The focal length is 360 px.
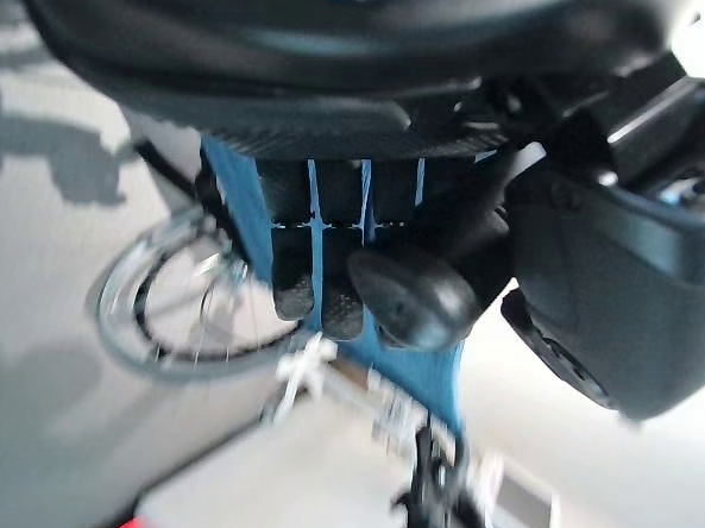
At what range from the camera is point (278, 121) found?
0.063m

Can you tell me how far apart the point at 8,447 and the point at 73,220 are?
51.5cm

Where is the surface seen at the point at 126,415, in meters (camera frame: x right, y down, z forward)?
(-0.598, 0.403, 0.981)

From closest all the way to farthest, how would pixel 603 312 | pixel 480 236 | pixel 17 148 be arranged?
pixel 603 312 → pixel 480 236 → pixel 17 148

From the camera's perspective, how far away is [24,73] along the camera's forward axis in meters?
0.628

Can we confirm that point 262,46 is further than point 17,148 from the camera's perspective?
No

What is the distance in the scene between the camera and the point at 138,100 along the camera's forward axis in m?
0.059

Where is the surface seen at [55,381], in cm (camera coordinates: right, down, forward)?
(-65.3, 25.9, 82.4)

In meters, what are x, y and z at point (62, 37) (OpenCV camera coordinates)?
(-0.038, -0.030, 0.050)

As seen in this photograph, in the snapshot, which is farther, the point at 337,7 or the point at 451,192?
the point at 451,192

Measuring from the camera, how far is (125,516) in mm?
1067

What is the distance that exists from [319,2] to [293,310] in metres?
0.106

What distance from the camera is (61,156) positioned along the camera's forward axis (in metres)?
0.706

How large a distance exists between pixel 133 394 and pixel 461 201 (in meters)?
1.129

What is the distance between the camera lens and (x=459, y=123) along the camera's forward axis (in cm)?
6.5

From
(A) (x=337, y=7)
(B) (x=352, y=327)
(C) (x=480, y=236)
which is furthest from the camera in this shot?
(B) (x=352, y=327)

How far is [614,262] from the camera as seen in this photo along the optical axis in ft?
0.193

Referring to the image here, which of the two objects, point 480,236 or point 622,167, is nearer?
point 622,167

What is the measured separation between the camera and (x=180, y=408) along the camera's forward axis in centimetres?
110.8

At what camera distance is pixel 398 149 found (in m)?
0.076

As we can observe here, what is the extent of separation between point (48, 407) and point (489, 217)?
3.530 feet

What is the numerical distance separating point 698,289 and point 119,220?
0.948m

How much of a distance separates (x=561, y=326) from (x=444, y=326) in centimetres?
3.2
